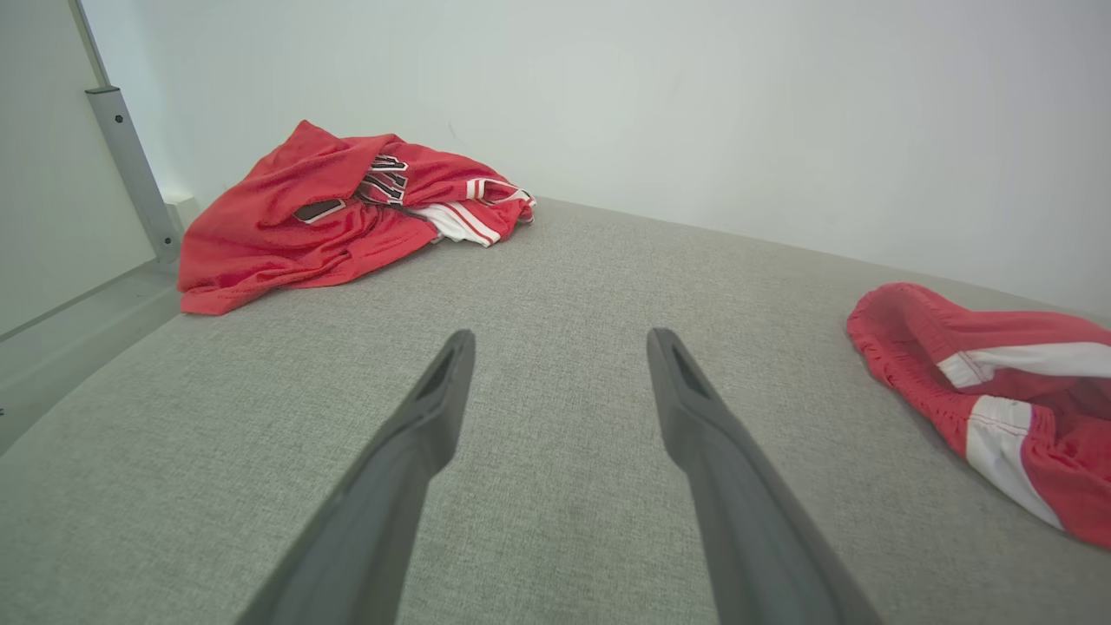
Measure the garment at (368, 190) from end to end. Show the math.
Physical size: about 24.5 cm
Endpoints: (184, 237), (477, 163)
Size in pixels = sqrt((477 - 184)^2 + (237 - 163)^2) = 302 px
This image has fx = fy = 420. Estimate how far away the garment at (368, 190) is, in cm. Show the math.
Depth = focal length * physical size / size in pixels = 420 * 24.5 / 302 = 34.1 cm
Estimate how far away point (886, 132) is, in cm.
54.1
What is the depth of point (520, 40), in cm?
57.9
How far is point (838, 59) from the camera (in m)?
0.512
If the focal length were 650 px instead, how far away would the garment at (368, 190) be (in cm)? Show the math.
Depth = focal length * physical size / size in pixels = 650 * 24.5 / 302 = 52.7 cm
